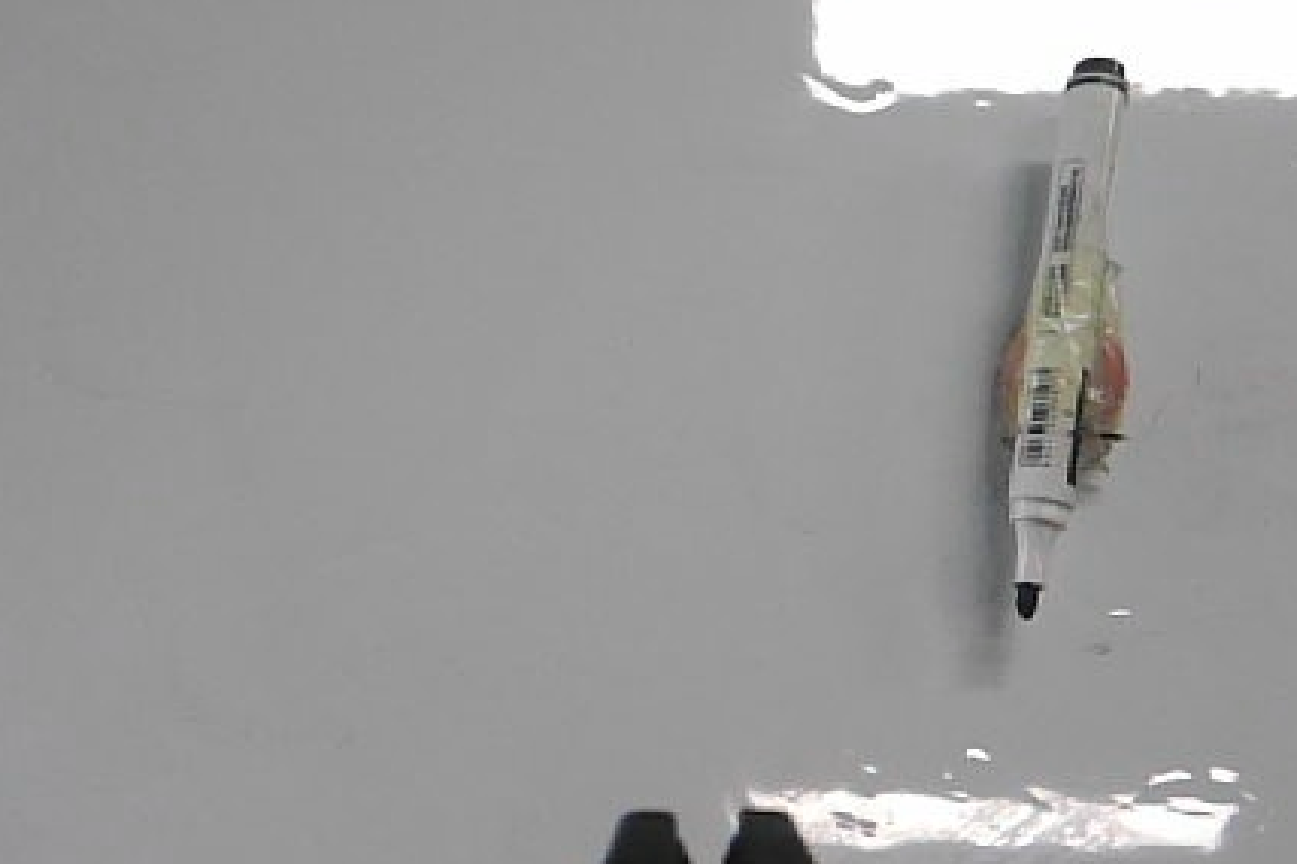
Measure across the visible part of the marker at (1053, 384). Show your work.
True size ~ 13.2 cm
Opposite edges: (1018, 606), (1106, 58)
Apparent size = sqrt((1106 - 1018)**2 + (606 - 58)**2) = 555 px
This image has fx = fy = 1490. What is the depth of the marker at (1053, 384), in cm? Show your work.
Distance = focal length * true size / apparent size = 1490 * 13.2 / 555 = 35.4 cm
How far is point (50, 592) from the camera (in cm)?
33.7
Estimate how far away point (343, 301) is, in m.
0.360
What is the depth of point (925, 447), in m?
0.356
